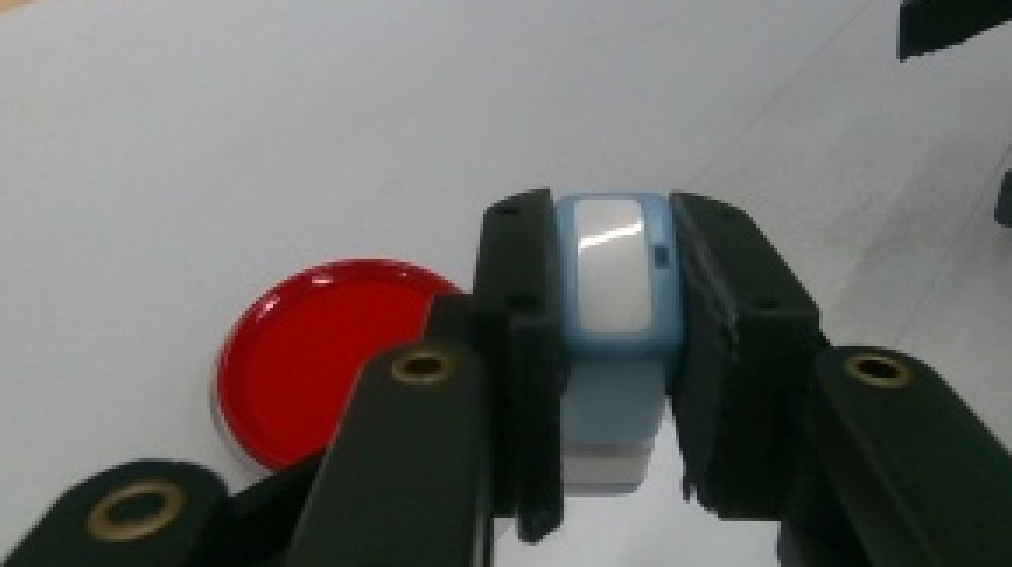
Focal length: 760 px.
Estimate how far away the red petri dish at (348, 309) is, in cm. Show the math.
Physical span ≈ 7.0 cm
Edge pixels: (233, 440), (388, 260)
Apparent span = √((388 − 233)² + (440 − 260)²) = 238 px
Depth = focal length × physical span / apparent span = 760 × 7.0 / 238 = 22.4 cm
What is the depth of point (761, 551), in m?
0.20
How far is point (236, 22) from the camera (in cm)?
33.7
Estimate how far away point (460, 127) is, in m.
0.30
